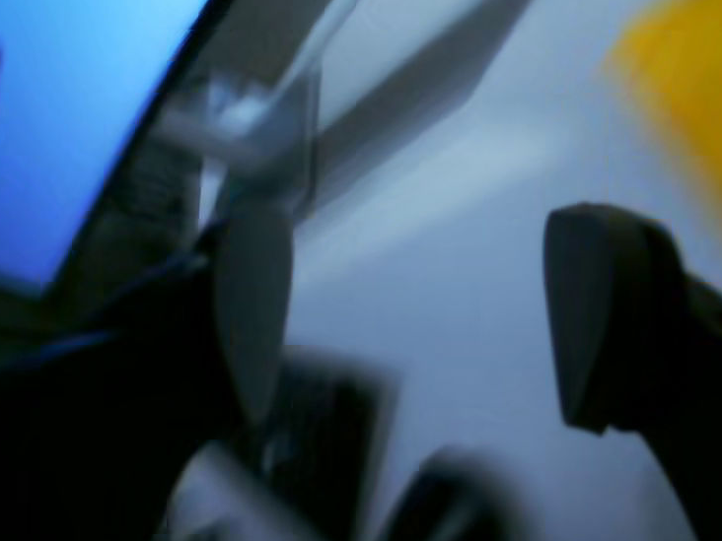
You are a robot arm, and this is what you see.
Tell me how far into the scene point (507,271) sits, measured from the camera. 29.1 cm
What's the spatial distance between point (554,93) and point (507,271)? 10.4 cm
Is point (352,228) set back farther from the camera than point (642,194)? yes
